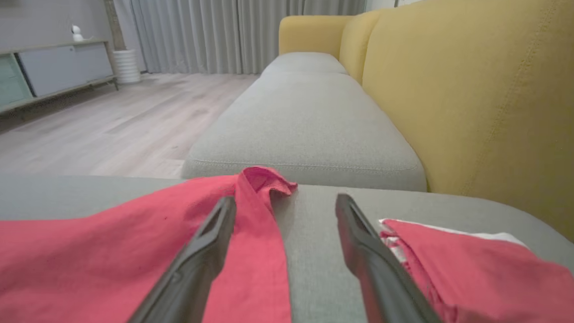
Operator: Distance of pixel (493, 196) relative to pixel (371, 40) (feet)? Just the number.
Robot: 3.6
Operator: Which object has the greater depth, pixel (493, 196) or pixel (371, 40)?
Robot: pixel (371, 40)
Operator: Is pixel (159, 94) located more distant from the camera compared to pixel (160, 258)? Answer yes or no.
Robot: Yes
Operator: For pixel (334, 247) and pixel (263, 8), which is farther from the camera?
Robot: pixel (263, 8)
